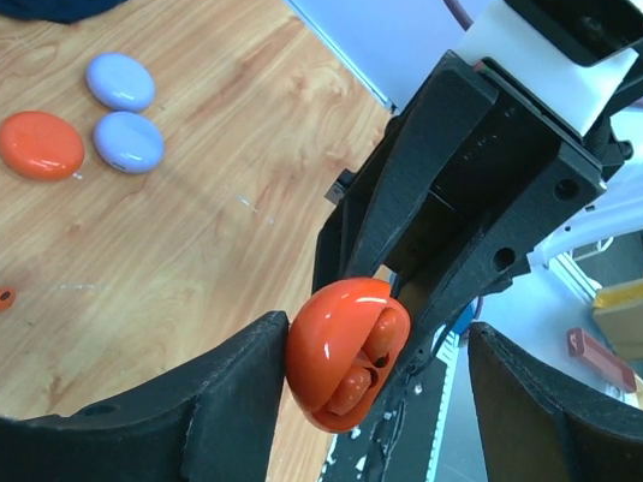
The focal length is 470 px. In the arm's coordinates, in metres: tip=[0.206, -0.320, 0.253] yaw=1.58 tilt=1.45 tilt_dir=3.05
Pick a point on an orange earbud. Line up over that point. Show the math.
Orange earbud: at (350, 332)
Spot straight below the gripper: (375, 323)
Offset right in the image ≈ -0.013 m
Offset up in the image ≈ -0.009 m
Image right, in the arm's axes = (cos(yaw), sin(yaw)) = (cos(1.58), sin(1.58)) = (-0.009, 1.000)
Image up, in the arm's axes = (-sin(yaw), cos(yaw)) = (-1.000, -0.009)
Move = offset right × image right + offset up × image up = -0.013 × (-0.009, 1.000) + (-0.009) × (-1.000, -0.009) = (0.009, -0.013) m
Goal = tip + move = (0.206, -0.320) + (0.009, -0.013) = (0.215, -0.333) m
Length of the move = √(0.009² + (-0.013)²) = 0.016 m
Lined up to begin with (within 0.02 m)? 0.016 < 0.02, so yes
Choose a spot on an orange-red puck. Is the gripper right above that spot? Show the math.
Orange-red puck: at (37, 143)
Spot straight below the gripper: (375, 323)
Offset right in the image ≈ -0.120 m
Offset up in the image ≈ 0.163 m
Image right, in the arm's axes = (cos(yaw), sin(yaw)) = (cos(1.58), sin(1.58)) = (-0.009, 1.000)
Image up, in the arm's axes = (-sin(yaw), cos(yaw)) = (-1.000, -0.009)
Move = offset right × image right + offset up × image up = -0.120 × (-0.009, 1.000) + 0.163 × (-1.000, -0.009) = (-0.162, -0.121) m
Goal = tip + move = (0.206, -0.320) + (-0.162, -0.121) = (0.044, -0.441) m
Length of the move = √((-0.162)² + (-0.121)²) = 0.202 m
Lined up (within 0.02 m)? 0.202 ≥ 0.02, so no
